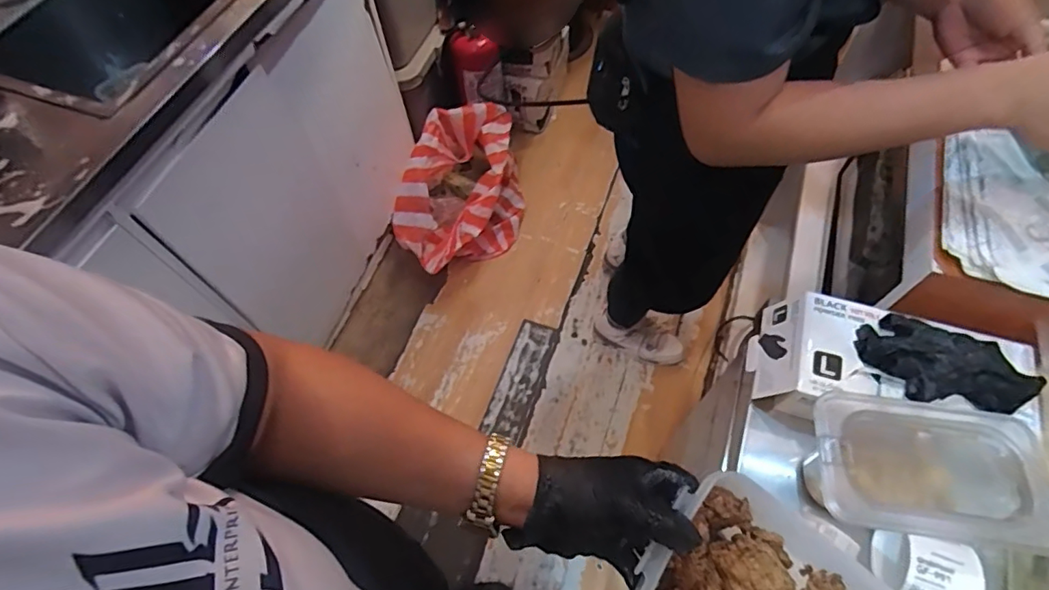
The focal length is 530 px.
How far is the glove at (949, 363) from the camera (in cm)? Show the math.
Edge pixels: (853, 341), (1039, 394)
Actual span ~ 17.4 cm
Span in the image = sqrt((1039 - 853)**2 + (394 - 341)**2) = 193 px
Distance = focal length * actual span / span in the image = 530 * 17.4 / 193 = 47.8 cm
